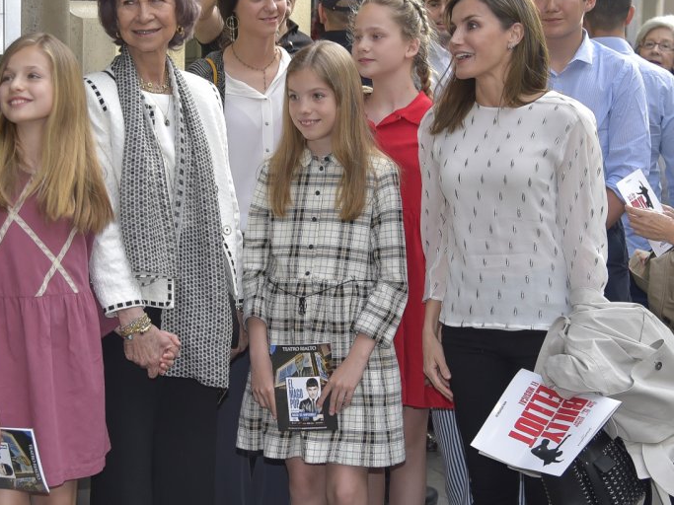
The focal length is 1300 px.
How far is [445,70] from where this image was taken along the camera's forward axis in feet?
19.8

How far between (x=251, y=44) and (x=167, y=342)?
1.35 metres

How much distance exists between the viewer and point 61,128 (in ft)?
12.4

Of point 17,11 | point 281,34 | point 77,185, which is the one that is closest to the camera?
point 77,185

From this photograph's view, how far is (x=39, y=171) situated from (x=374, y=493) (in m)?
1.77

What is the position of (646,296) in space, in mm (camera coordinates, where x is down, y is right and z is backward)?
(190, 1337, -5570)

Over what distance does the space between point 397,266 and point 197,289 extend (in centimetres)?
63

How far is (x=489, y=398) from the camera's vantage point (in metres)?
4.07

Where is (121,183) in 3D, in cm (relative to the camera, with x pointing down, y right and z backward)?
(-21, -65, -395)

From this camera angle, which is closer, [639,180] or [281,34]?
[639,180]

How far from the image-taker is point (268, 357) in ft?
13.6

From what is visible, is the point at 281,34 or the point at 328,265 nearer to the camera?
the point at 328,265

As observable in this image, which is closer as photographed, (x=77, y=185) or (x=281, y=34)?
(x=77, y=185)

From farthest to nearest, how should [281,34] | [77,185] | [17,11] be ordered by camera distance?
[281,34] > [17,11] > [77,185]

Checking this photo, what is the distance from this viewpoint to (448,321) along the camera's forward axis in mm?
4115

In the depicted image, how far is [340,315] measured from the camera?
411 centimetres

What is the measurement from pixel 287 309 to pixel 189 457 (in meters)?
0.56

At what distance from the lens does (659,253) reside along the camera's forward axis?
491 centimetres

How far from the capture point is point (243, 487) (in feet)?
16.1

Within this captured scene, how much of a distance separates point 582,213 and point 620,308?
0.31m

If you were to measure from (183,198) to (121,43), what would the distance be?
0.53 m

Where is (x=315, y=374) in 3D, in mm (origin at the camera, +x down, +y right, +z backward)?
(387, -69, -4126)

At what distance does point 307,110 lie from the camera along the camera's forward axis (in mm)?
4153
